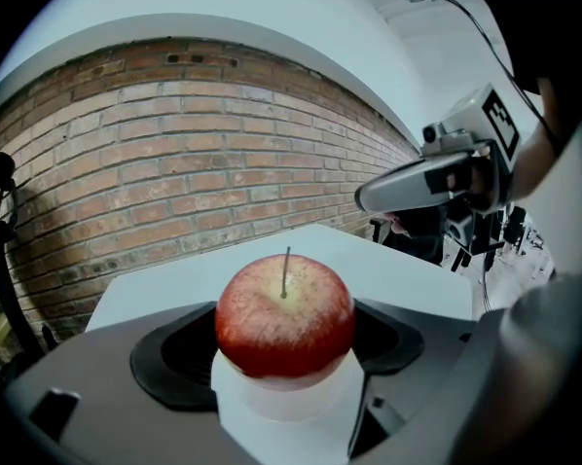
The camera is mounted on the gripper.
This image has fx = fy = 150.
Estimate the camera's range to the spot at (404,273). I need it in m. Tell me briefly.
The z-distance from the camera to the spot at (404,273) is 0.300 m.
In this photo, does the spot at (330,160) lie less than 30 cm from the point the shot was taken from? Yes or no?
No
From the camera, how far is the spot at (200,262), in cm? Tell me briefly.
The depth of the spot at (200,262) is 37.3 cm.
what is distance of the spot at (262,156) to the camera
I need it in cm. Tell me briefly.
The estimated depth of the spot at (262,156) from the camera is 45.4 cm.
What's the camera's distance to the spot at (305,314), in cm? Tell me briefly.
The camera sees the spot at (305,314) at a depth of 7.1 cm.
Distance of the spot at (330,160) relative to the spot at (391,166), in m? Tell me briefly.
A string stretched from the spot at (391,166) to the spot at (330,160) would measure 0.879 m.
